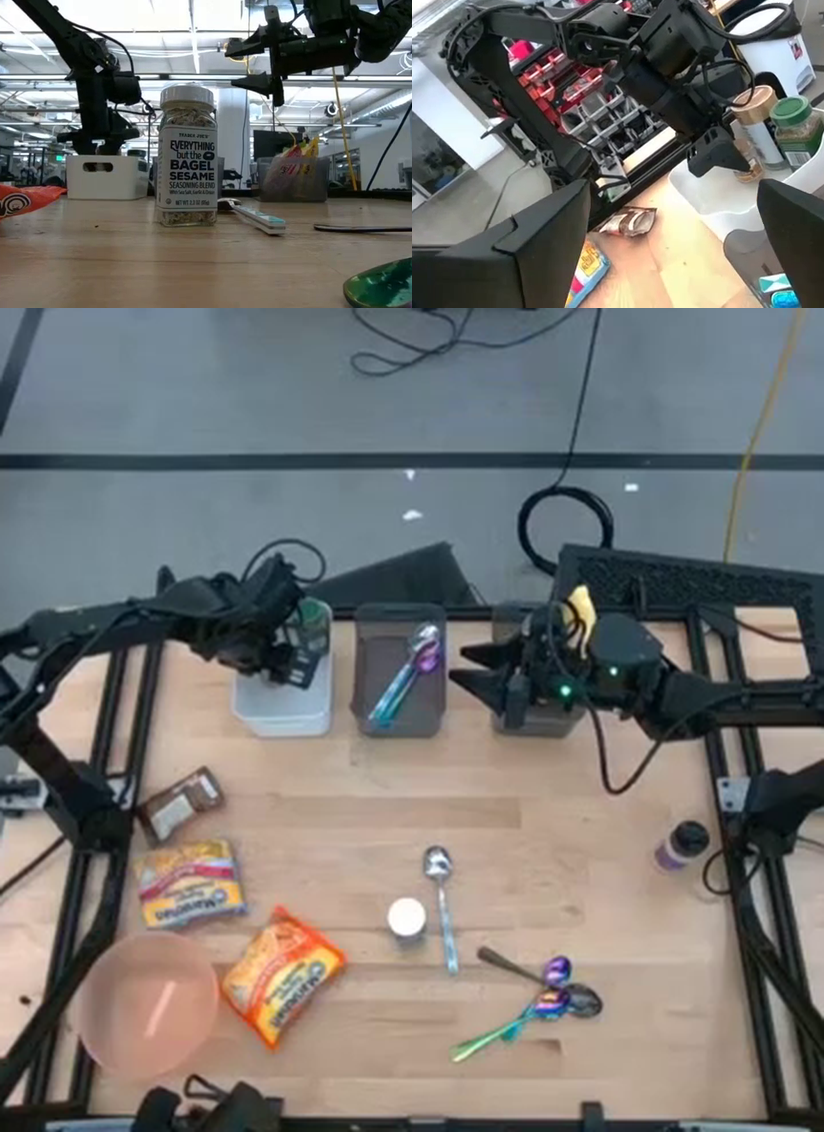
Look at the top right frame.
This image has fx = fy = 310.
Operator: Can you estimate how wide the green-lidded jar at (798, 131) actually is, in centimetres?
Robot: approx. 5 centimetres
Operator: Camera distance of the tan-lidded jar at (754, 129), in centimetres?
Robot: approx. 41 centimetres
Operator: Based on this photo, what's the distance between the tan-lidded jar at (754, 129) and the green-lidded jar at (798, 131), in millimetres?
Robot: approx. 66 millimetres
